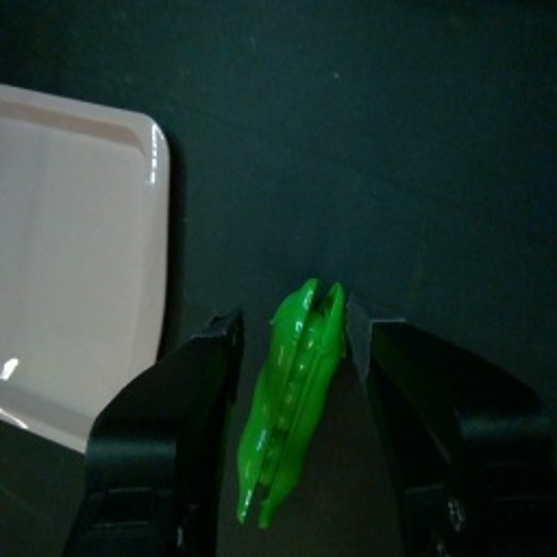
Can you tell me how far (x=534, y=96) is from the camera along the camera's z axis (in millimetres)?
139

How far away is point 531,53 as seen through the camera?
0.455 feet

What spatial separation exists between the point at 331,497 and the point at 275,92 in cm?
15.1

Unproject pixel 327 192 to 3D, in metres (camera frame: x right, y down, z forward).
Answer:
(0.022, -0.030, 0.162)

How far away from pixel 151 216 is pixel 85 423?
0.334 feet

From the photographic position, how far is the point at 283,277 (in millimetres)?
169

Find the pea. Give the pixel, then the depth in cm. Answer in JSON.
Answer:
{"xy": [294, 392], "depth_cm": 13.9}

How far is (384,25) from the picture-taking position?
6.03 inches

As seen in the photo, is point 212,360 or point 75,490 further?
point 75,490

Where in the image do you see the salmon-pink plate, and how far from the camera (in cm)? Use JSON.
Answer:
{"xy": [66, 240], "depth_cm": 20.1}

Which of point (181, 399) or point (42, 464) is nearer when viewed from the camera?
point (181, 399)

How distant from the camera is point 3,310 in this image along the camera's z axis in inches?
8.49

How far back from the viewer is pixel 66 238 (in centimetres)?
20.1

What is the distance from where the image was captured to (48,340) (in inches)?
8.13

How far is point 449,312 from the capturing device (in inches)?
5.91

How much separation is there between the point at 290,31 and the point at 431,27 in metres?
0.064

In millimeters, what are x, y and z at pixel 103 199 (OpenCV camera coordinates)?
(-101, -33, 193)

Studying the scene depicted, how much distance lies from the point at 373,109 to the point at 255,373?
11.1 centimetres

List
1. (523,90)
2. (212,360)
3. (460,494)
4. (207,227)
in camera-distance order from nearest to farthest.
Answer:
(460,494) → (212,360) → (523,90) → (207,227)
